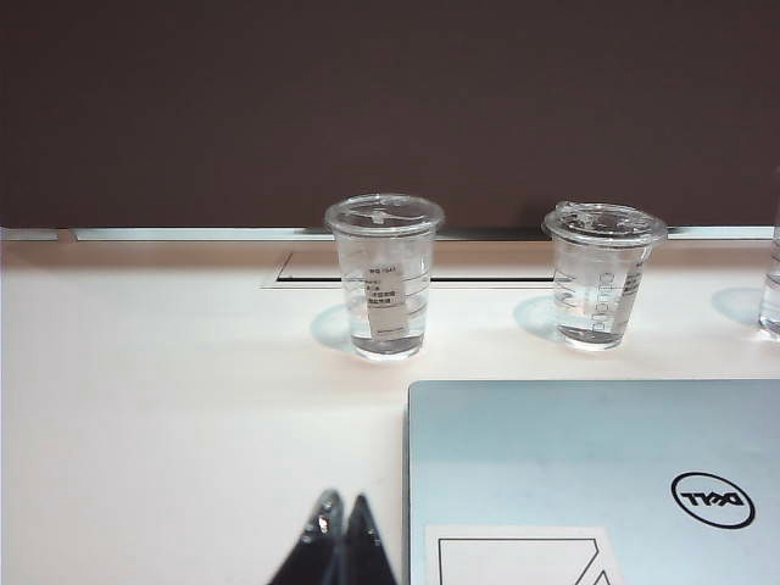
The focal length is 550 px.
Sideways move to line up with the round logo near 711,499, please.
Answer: Maybe 6.9in to the right.
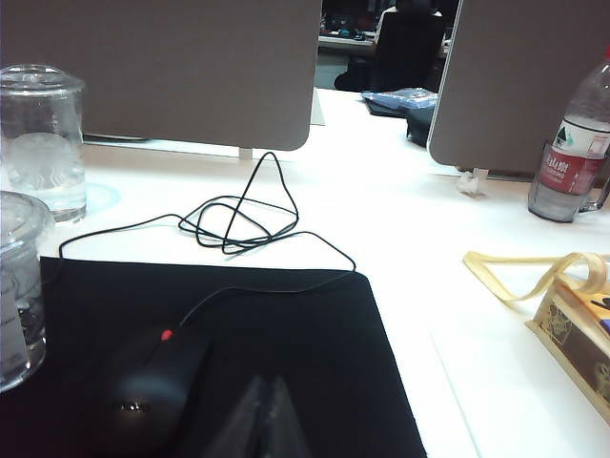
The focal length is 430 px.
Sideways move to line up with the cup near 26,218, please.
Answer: Maybe 6.3in to the left.
